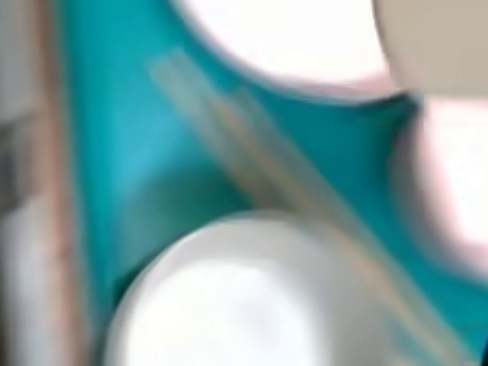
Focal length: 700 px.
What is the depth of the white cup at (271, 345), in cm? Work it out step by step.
True span ≈ 12.6 cm
Opposite edges: (108, 345), (390, 345)
Span in the image = 390 - 108 = 282 px
Depth = focal length * true span / span in the image = 700 * 12.6 / 282 = 31.3 cm
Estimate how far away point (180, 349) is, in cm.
31.3
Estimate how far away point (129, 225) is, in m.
0.33
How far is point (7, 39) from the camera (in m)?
0.24
